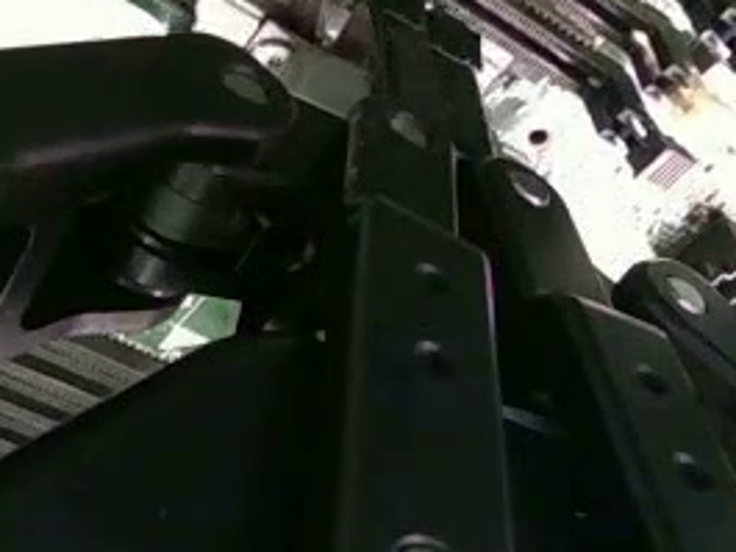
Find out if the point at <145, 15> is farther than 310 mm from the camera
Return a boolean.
False
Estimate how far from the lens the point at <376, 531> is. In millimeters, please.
70 mm.
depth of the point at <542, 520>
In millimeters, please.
89 mm.
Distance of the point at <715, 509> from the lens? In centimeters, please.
8.5 cm.
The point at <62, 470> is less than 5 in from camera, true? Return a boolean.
True
